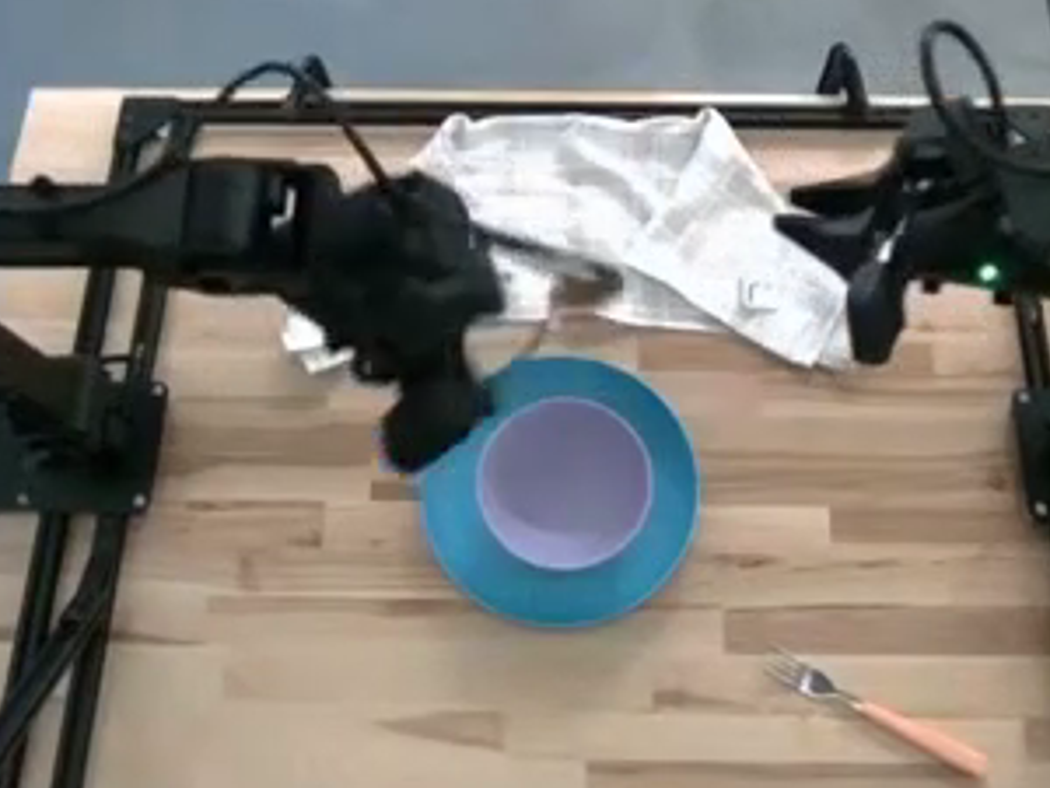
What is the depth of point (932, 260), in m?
0.633
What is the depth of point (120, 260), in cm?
65.2
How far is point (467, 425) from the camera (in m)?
0.689
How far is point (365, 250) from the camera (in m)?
0.645
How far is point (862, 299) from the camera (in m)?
0.591
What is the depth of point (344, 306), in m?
0.694
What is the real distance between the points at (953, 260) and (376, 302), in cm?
34.7
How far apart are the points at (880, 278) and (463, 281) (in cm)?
26.1
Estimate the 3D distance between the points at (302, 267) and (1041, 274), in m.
0.411
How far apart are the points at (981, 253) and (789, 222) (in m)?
0.117
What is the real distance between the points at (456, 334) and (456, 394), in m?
0.085
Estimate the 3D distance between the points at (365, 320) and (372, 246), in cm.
7.8
